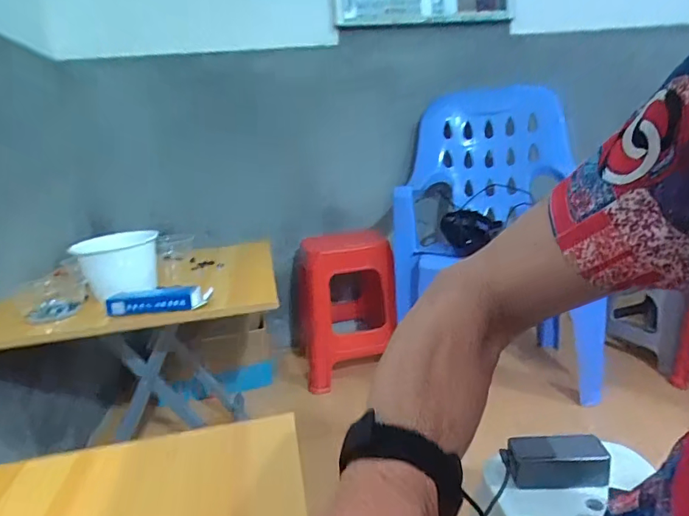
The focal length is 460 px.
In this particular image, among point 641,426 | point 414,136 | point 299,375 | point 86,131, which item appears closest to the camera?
point 641,426

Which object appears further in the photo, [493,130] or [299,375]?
[299,375]

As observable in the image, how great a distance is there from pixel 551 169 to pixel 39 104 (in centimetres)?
161.9

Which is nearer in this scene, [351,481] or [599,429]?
[351,481]

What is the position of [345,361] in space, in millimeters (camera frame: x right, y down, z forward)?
(3, 372, 1664)

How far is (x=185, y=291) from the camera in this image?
0.868 meters

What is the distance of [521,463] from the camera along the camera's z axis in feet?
2.159

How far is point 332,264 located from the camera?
4.790 ft

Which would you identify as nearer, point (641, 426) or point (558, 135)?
point (641, 426)

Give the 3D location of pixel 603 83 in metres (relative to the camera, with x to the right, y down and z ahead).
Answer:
(0.844, -0.568, 1.502)

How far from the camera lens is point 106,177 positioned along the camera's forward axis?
5.864 feet

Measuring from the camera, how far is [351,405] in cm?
177.6

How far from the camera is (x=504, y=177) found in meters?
1.602

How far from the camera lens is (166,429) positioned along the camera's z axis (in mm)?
1518

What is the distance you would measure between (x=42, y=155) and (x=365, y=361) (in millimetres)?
1312

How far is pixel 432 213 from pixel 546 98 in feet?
1.750

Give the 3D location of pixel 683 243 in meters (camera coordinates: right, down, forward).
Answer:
(0.163, -0.007, 0.221)

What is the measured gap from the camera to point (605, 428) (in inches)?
49.72

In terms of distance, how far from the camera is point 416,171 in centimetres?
167.4

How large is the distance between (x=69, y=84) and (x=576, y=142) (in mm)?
1623

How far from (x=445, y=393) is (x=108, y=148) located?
1720 mm

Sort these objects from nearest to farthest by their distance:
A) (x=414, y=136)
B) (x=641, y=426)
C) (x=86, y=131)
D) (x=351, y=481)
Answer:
(x=351, y=481), (x=641, y=426), (x=86, y=131), (x=414, y=136)

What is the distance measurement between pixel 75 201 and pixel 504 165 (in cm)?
162.7
